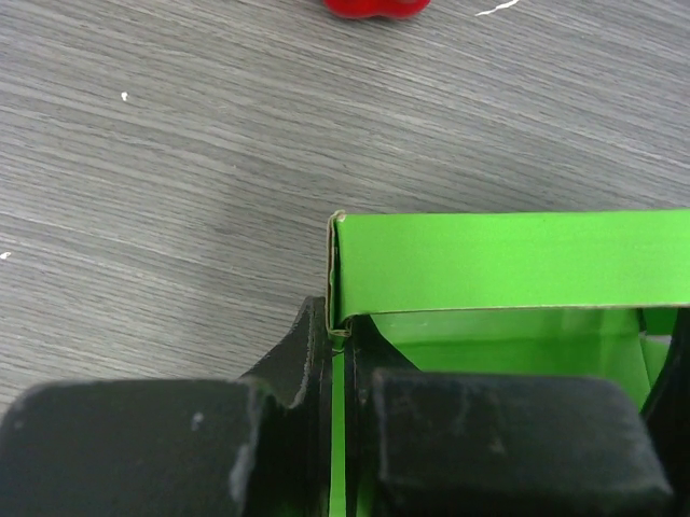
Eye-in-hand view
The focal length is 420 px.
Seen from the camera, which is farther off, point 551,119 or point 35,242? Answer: Point 551,119
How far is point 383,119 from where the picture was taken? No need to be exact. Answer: 17 centimeters
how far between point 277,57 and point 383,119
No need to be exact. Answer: 5 centimeters
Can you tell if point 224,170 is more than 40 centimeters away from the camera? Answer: Nope
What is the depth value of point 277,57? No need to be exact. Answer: 17 centimeters
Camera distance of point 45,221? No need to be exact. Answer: 15 centimeters
